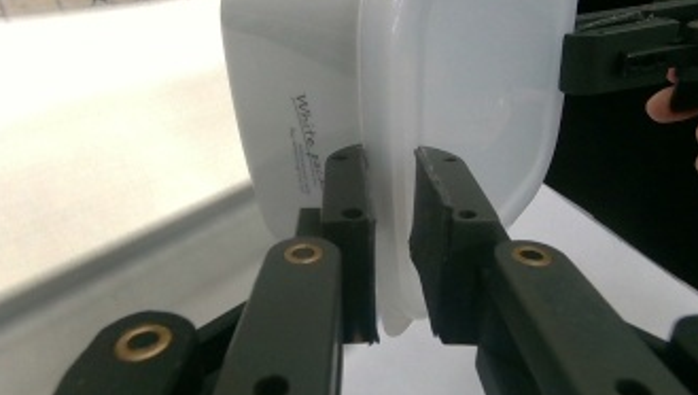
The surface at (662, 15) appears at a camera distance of 19 cm.
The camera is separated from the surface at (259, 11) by 15 cm.
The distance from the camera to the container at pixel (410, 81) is 12 cm.
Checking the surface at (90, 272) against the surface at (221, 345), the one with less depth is the surface at (221, 345).
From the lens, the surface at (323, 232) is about 9 cm away.
